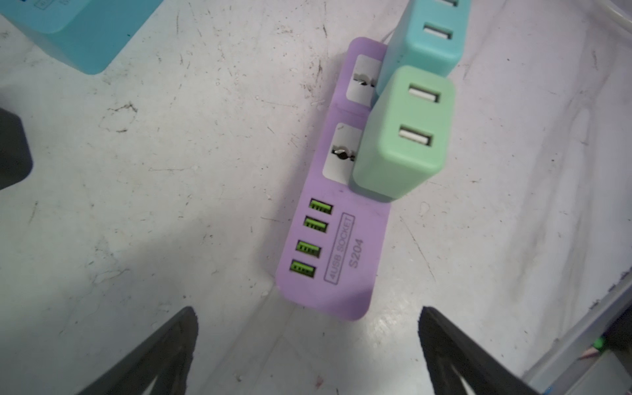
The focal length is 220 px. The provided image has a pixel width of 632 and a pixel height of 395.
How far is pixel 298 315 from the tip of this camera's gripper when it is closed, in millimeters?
43

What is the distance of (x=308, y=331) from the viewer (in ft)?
0.43

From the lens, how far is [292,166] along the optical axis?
0.508 feet

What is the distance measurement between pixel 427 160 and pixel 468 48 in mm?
185

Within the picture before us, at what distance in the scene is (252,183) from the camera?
0.15 m

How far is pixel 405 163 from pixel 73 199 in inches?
7.56

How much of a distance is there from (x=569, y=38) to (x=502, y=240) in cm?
20.3

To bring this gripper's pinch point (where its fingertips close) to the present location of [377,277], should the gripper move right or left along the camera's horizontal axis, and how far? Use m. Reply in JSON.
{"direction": "right", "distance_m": 0.043}

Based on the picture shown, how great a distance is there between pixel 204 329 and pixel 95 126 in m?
0.15

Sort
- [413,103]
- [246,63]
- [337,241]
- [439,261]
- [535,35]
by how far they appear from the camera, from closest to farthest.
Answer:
[413,103], [337,241], [439,261], [246,63], [535,35]

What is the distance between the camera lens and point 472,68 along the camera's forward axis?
0.19 metres

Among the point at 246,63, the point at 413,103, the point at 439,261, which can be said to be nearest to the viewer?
the point at 413,103

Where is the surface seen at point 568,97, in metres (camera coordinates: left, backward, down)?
(-0.220, -0.189, -0.077)

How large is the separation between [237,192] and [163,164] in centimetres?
5.3

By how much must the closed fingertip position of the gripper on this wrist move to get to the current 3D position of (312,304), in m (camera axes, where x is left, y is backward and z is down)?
(-0.001, -0.013, -0.001)

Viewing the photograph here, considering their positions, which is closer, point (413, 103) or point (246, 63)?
point (413, 103)

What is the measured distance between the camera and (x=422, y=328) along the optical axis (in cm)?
9.2

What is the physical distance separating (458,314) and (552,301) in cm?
6.7

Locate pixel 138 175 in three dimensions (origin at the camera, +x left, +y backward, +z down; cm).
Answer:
(11.3, -14.5, -1.1)

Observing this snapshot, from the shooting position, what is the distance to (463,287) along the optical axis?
0.473ft

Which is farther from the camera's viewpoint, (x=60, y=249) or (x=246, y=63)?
(x=246, y=63)

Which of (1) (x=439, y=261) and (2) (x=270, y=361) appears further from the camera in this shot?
(1) (x=439, y=261)

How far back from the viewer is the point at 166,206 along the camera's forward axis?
0.466ft

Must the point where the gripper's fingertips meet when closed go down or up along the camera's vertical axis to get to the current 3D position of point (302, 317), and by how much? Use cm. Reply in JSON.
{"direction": "down", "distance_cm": 1.8}

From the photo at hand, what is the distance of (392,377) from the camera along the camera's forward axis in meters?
0.13

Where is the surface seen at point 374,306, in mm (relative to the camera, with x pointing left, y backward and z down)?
(-39, -137, 65)

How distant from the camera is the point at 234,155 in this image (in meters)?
0.15
